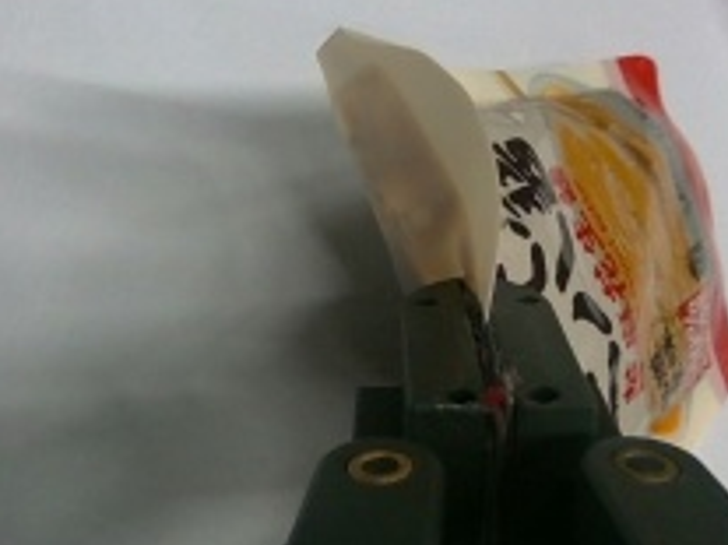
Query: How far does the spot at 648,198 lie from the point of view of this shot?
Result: 6.2 inches.
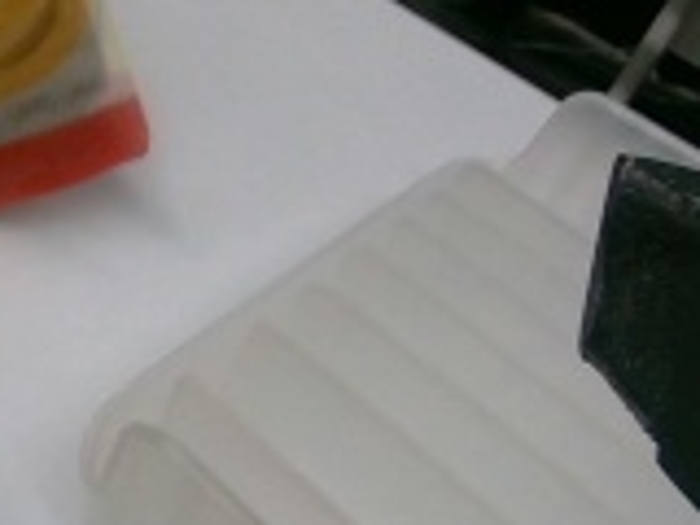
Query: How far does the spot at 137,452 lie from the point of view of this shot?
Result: 7.1 inches.
